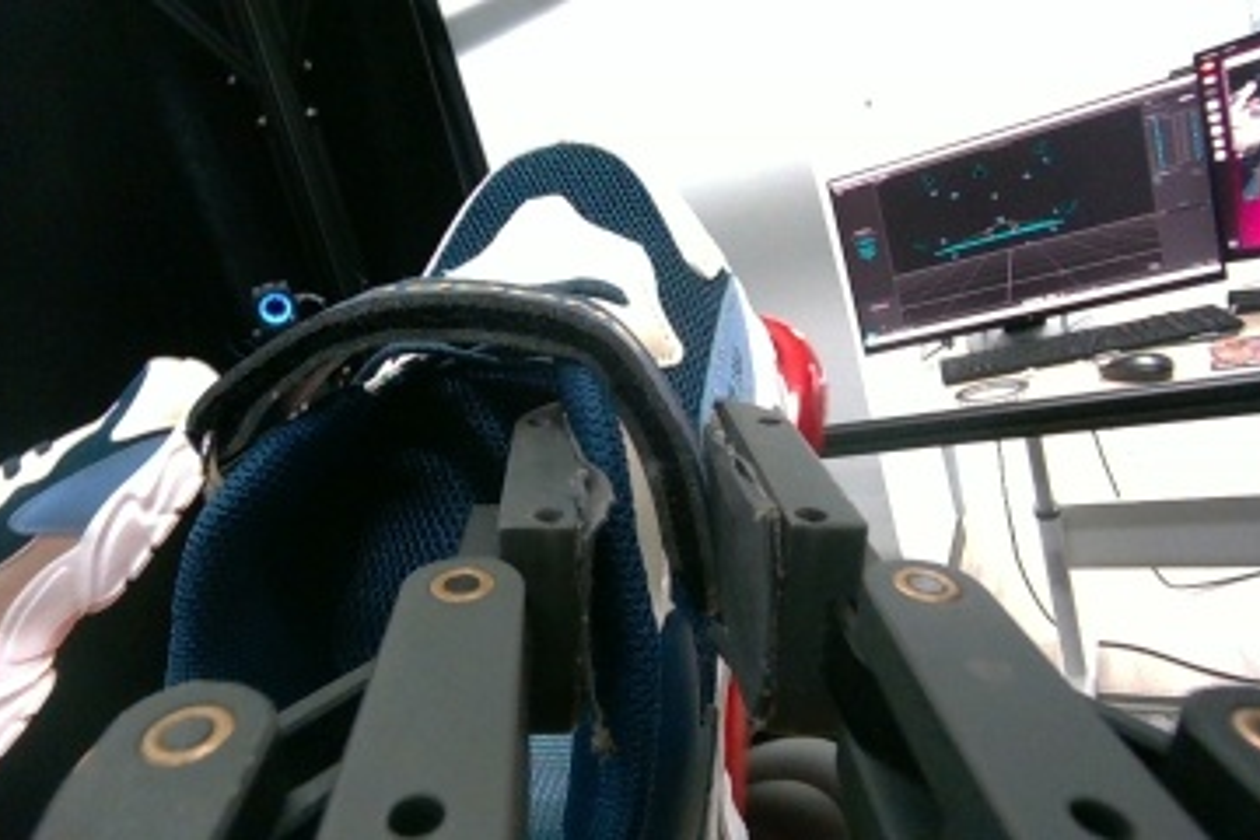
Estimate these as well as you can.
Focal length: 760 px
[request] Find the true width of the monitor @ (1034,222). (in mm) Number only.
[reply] 353
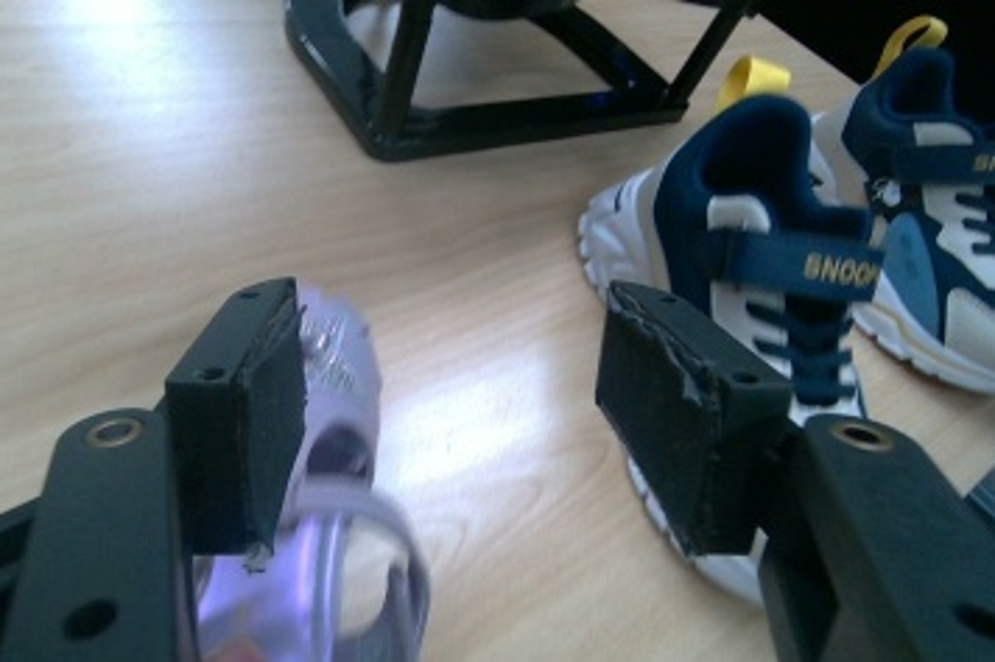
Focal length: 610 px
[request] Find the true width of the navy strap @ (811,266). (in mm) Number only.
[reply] 19
